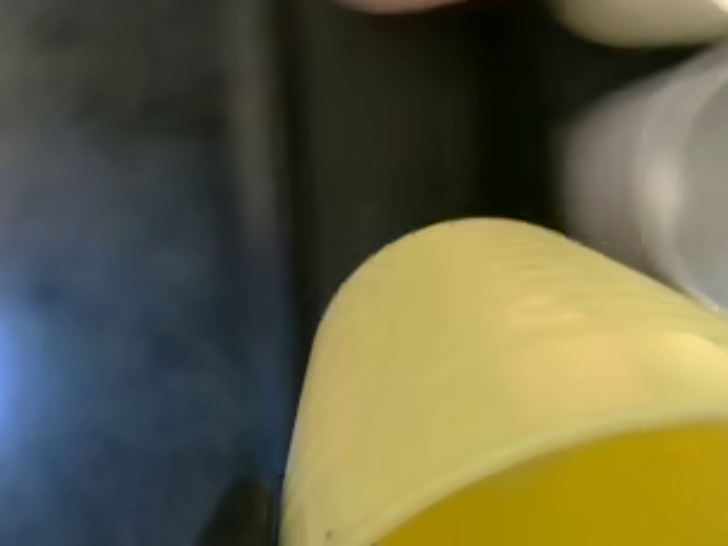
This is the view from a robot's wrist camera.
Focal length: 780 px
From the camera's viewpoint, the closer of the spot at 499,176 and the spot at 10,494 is the spot at 10,494.
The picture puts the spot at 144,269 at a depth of 26 centimetres.
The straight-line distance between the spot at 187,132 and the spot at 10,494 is 14 centimetres.
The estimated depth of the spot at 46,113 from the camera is 25 centimetres.
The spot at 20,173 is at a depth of 24 centimetres.
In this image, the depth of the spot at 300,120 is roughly 27 centimetres.
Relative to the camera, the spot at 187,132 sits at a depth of 26 centimetres.
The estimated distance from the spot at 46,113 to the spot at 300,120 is 9 centimetres.
